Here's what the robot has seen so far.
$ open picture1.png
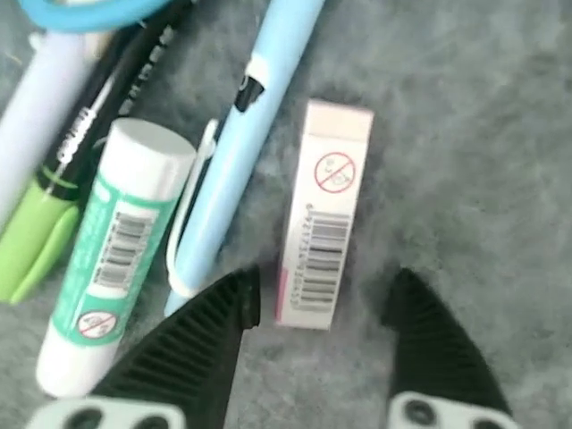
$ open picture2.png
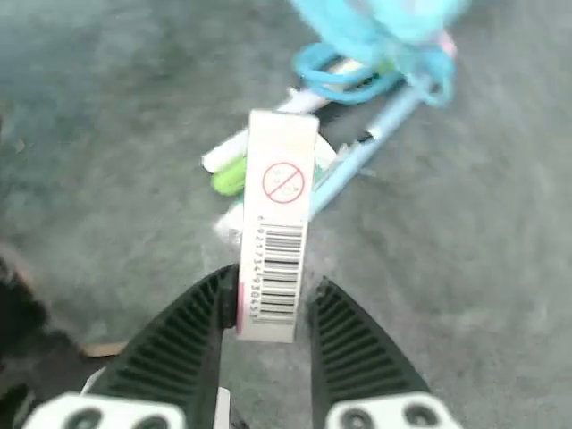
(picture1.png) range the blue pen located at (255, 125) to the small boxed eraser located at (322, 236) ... 34 millimeters
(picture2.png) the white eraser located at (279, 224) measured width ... 17 millimeters
